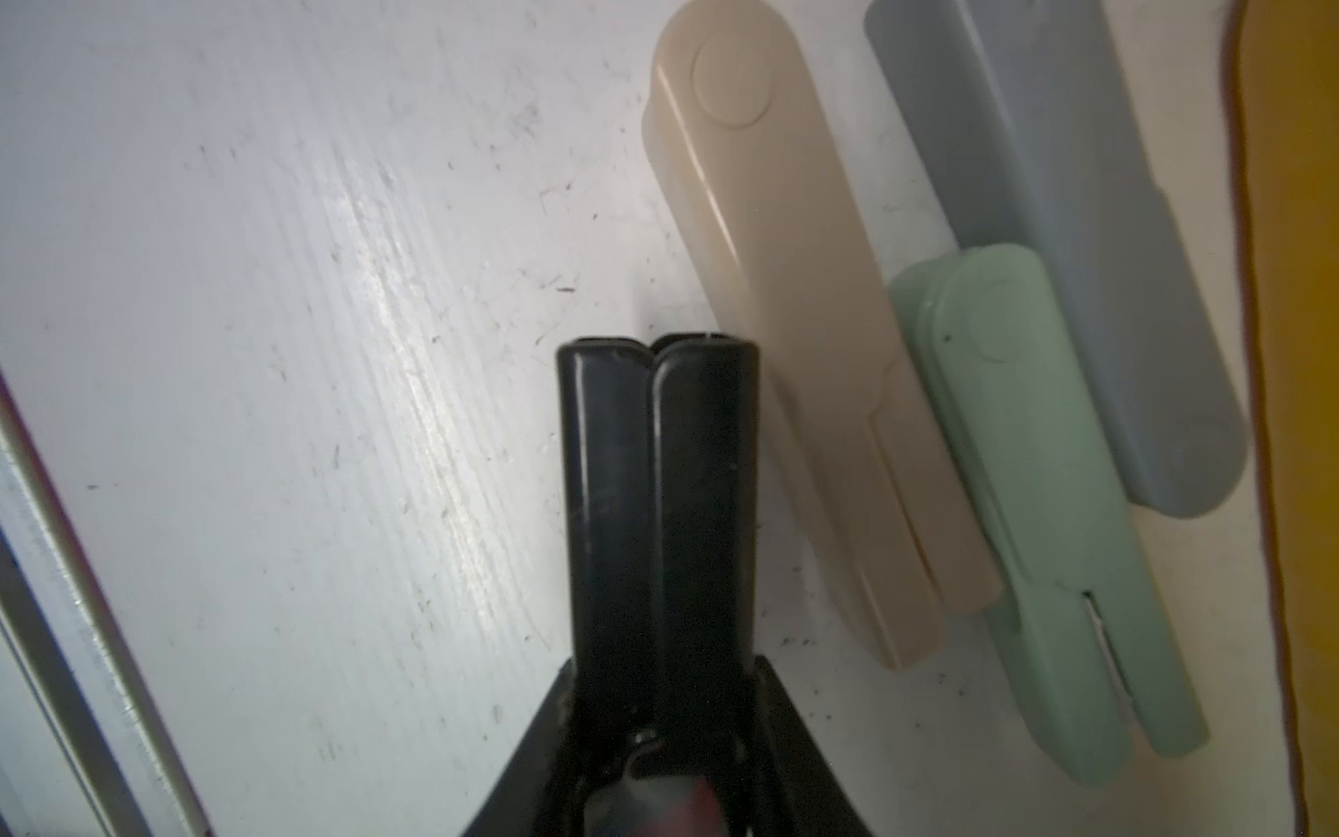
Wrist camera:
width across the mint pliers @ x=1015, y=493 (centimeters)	3.3
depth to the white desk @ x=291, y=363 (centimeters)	10.9
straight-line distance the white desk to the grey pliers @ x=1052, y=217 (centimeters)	17.4
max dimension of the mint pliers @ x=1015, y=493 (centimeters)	13.6
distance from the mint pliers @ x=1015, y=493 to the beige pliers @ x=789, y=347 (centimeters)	6.4
